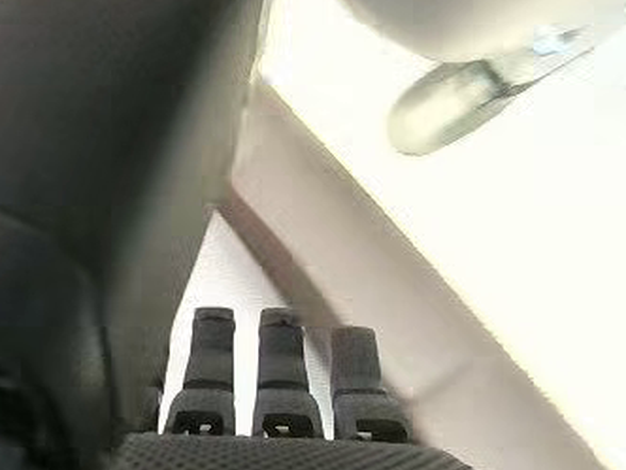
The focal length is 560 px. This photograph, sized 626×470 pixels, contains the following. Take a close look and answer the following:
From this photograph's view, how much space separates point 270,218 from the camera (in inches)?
17.22

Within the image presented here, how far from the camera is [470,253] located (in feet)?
2.10

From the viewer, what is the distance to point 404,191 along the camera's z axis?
2.098 feet

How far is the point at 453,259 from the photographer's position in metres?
0.65

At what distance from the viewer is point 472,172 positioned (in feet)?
2.00

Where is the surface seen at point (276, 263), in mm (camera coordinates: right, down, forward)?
(-27, 21, 432)

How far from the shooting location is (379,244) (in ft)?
1.50

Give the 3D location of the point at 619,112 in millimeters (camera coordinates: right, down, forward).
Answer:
(244, -97, 554)

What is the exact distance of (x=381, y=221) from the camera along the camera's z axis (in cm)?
46.5

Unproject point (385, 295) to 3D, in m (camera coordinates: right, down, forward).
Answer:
(0.053, 0.047, 0.454)

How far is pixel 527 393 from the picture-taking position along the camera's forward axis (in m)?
0.47

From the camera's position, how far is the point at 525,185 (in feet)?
1.96
